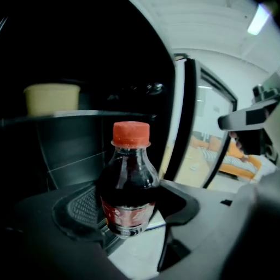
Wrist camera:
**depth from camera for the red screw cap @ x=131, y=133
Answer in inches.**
3.1 in

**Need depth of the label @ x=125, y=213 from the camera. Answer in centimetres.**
7.6 cm

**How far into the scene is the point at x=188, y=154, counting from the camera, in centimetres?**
106.2 cm

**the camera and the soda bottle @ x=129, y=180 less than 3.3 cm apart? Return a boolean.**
False

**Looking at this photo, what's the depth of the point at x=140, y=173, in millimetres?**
84 mm

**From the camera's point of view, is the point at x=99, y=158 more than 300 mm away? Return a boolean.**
True

